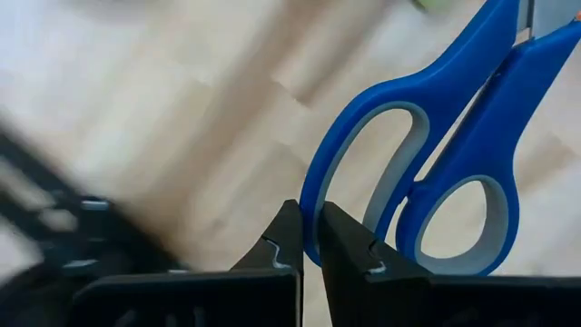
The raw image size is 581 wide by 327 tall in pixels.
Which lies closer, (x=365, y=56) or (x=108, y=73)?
(x=365, y=56)

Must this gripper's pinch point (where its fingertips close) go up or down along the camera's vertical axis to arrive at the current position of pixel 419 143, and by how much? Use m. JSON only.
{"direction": "up", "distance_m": 0.027}

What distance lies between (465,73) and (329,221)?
6.2 centimetres

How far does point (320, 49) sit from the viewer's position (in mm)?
271

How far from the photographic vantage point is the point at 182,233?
31.2 centimetres

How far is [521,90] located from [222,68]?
0.246 metres

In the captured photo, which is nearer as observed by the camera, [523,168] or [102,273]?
[102,273]

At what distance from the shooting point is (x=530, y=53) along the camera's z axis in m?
0.086

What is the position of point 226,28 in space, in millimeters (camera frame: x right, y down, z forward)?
(-62, -129, 276)

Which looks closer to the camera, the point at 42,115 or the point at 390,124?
the point at 390,124

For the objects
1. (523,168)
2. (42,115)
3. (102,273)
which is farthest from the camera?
(42,115)

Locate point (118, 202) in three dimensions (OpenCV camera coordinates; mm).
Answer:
(-186, 39, 312)

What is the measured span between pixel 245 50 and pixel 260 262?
253 mm

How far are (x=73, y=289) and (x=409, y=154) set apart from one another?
0.800 ft

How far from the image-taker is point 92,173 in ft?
1.015

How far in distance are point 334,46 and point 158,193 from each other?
0.229 metres

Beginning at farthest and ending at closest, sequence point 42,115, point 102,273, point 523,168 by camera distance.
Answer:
point 42,115
point 523,168
point 102,273

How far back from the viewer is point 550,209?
277 millimetres

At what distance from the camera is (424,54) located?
0.265 meters

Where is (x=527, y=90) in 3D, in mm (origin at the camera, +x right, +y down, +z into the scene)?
(73, -23, 90)

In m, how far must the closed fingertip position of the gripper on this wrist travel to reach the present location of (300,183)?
0.184

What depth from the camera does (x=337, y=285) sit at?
7.6 cm

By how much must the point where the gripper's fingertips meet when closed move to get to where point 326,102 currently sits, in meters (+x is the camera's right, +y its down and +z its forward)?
(0.022, -0.079, 0.169)

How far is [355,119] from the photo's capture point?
0.091m

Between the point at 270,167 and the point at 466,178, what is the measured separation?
0.684ft

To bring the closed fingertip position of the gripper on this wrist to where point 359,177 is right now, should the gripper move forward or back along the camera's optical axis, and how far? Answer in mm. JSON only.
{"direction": "forward", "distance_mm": 178}

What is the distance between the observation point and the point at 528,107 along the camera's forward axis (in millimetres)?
92
